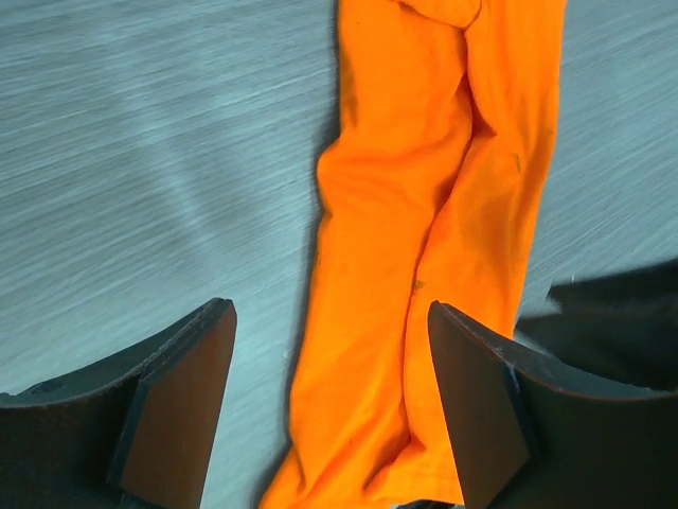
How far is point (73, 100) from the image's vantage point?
0.200m

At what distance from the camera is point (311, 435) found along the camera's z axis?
27.7cm

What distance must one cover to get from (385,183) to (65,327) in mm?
202

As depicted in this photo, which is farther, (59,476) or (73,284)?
(73,284)

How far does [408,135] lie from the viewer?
0.906ft

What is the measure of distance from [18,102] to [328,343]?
8.28 inches

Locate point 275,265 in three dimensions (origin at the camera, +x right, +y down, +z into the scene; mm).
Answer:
(-40, 5, 260)

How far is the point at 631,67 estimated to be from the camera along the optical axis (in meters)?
0.379

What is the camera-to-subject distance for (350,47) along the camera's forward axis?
9.82 inches

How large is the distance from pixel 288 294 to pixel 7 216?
0.493ft

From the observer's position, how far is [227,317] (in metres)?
0.140

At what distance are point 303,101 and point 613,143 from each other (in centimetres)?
31.0

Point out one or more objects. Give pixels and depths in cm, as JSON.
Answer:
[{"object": "orange t-shirt", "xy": [424, 255], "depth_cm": 30.0}]

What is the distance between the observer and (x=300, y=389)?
0.891 feet

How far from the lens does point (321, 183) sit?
25.7cm

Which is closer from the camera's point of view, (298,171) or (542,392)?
(542,392)

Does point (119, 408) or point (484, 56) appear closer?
point (119, 408)

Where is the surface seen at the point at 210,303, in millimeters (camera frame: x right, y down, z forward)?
(-42, 15, 135)
